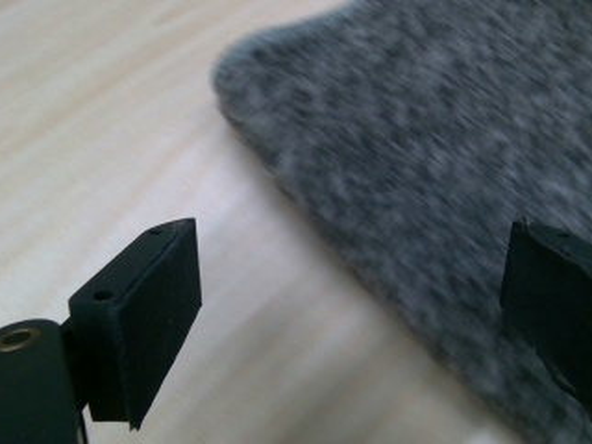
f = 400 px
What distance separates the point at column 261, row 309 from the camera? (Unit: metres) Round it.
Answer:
0.13 metres
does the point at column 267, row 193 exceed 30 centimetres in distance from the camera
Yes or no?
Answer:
no
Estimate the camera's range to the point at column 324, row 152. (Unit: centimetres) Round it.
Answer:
13 centimetres
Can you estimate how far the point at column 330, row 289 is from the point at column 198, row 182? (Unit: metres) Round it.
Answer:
0.06 metres
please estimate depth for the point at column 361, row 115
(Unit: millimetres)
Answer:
136 millimetres
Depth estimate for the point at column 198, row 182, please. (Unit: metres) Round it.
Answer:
0.15 metres
